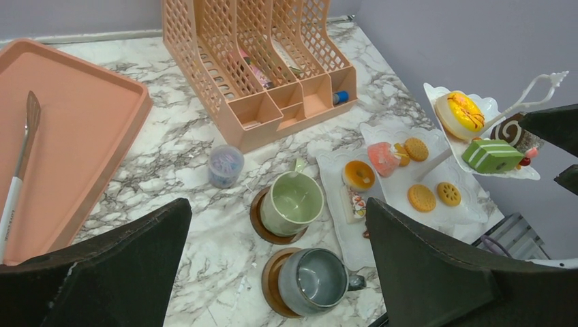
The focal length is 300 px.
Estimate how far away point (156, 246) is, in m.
0.110
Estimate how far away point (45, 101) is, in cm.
47.7
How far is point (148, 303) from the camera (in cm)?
10.4
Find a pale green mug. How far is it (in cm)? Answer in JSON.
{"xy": [292, 206], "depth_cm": 54.5}
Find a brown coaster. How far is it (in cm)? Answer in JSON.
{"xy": [266, 234], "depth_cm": 49.8}
